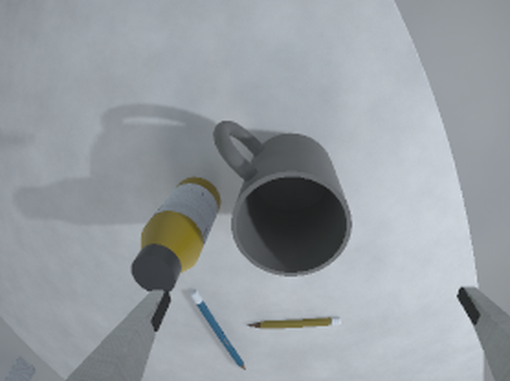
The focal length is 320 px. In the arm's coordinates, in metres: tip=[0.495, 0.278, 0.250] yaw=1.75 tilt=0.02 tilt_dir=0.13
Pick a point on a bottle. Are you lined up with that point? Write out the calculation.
Bottle: pixel (177, 235)
Going straight down, the gripper lands at: (302, 154)
Gap right in the image: about -0.083 m
Gap up in the image: about -0.027 m
Image right, in the arm's axes = (cos(yaw), sin(yaw)) = (cos(1.75), sin(1.75)) = (-0.178, 0.984)
Image up, in the arm's axes = (-sin(yaw), cos(yaw)) = (-0.984, -0.178)
Move = gap right * image right + gap up * image up = -0.083 * (-0.178, 0.984) + (-0.027) * (-0.984, -0.178) = (0.041, -0.077) m
New position = tip + move = (0.495, 0.278) + (0.041, -0.077) = (0.536, 0.201) m
Length of the move = sqrt(0.041^2 + (-0.077)^2) = 0.087 m
Lined up (within 0.02 m)? 0.087 >= 0.02, so no
